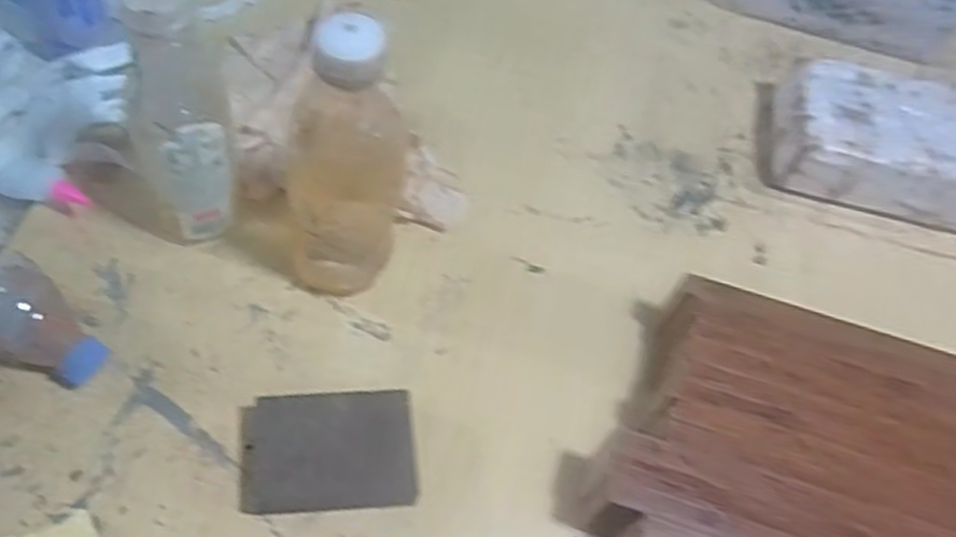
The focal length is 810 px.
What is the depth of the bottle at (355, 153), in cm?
50.5
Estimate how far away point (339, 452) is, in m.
0.489
